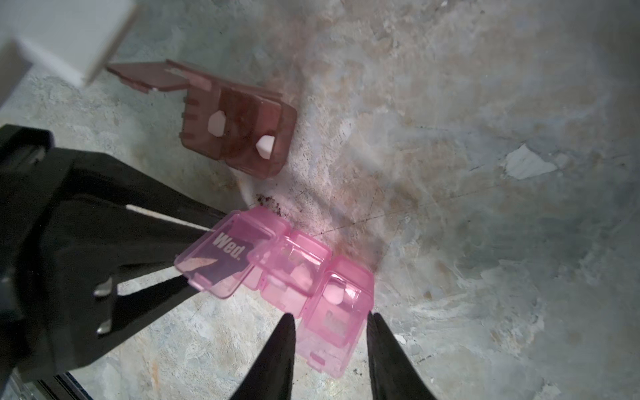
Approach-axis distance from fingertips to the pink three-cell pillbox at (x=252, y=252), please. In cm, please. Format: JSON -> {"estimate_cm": 2.2}
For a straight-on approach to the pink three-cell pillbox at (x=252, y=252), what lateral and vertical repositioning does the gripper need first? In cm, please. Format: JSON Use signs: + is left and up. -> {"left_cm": 3.5, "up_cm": 1.9}
